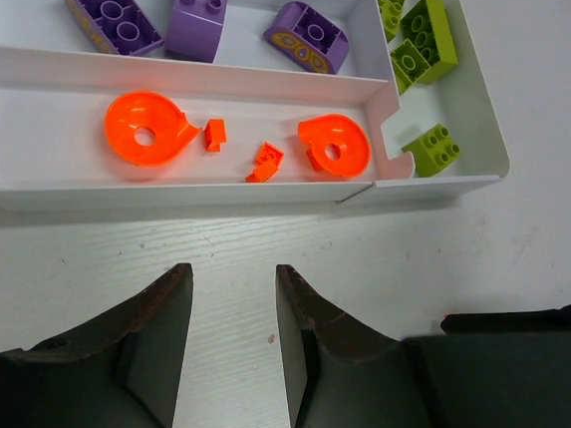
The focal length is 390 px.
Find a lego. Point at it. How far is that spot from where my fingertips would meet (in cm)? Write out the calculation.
Where the fingertips would meet: at (238, 272), depth: about 14.9 cm
Lego: at (313, 42), depth: about 28.2 cm
Forward = object depth - fingertip depth = 28.2 - 14.9 = 13.3 cm
Right of the fingertips: about 4.9 cm
Down from the fingertips: about -15.3 cm
Straight-line distance = sqrt(forward^2 + right^2 + down^2) = sqrt(13.3^2 + 4.9^2 + (-15.3)^2) = 20.9 cm
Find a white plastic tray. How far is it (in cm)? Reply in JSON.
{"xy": [43, 85], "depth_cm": 22.7}
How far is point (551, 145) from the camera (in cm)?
39.6
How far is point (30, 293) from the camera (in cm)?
20.5
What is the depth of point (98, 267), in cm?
22.0
